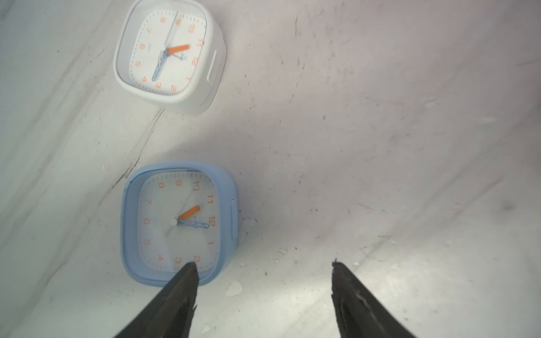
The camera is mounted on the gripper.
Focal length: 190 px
### On the wrist camera, does the arm need to shift up or down to be pointed dead at the white alarm clock at pixel (168, 52)?
A. down
B. up
B.

### Operator question: is the white alarm clock at pixel (168, 52) on the right of the gripper?
A. No
B. Yes
A.

### Left or right: which way must the jaws travel to line up with the blue alarm clock at pixel (178, 224)?
A. right
B. left
B.

### Forward distance along the approach axis, fingertips to the blue alarm clock at pixel (178, 224)?
A. 26 mm
B. 39 mm
C. 59 mm
C.

### In the direction the gripper is pointing, how far off is the white alarm clock at pixel (168, 52)?
A. 141 mm
B. 201 mm
A.

